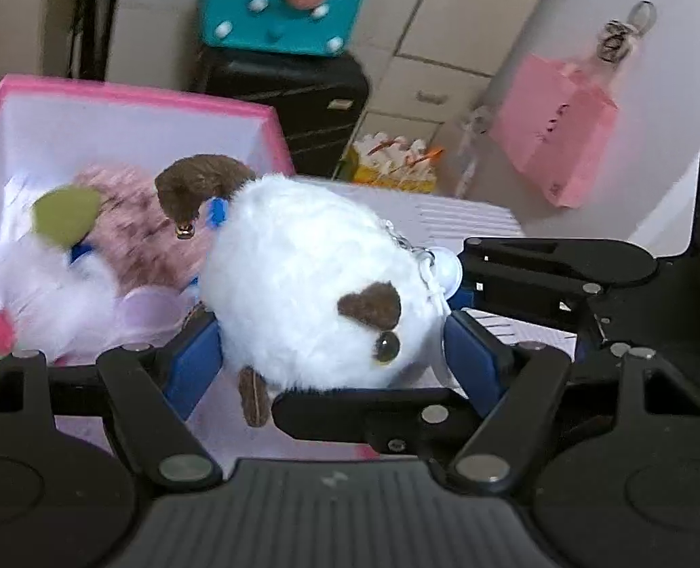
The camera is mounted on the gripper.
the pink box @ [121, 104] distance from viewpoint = 31.0cm
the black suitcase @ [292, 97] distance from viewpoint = 92.4cm
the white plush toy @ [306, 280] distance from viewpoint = 13.5cm
